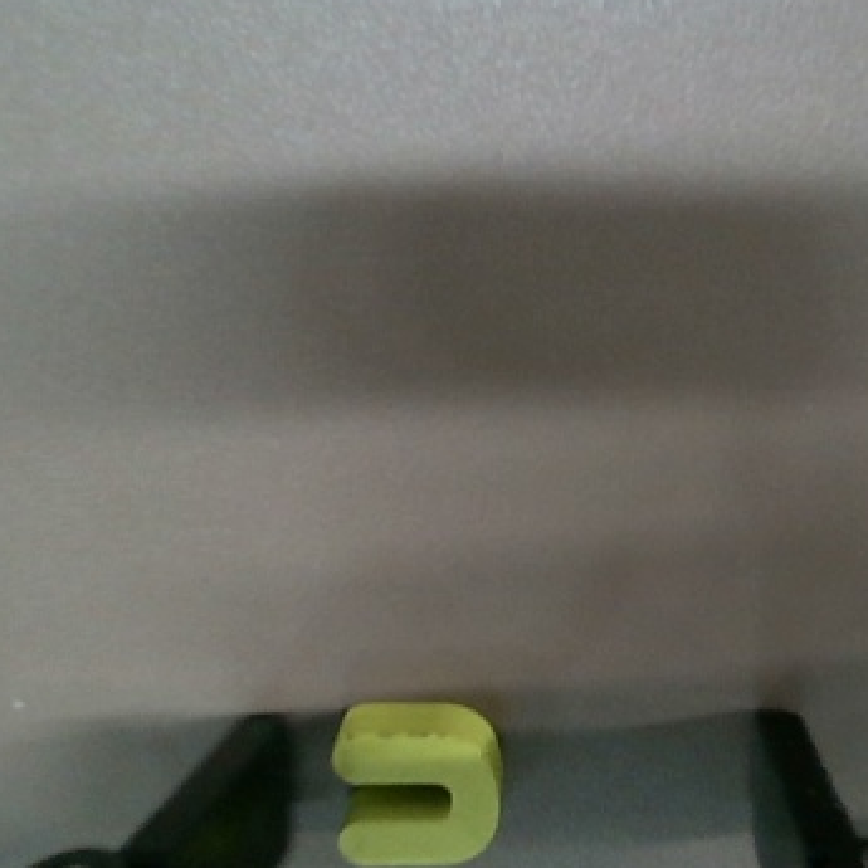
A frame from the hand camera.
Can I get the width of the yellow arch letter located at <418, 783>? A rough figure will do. 2 centimeters
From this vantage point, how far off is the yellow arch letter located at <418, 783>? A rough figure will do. 15 centimeters
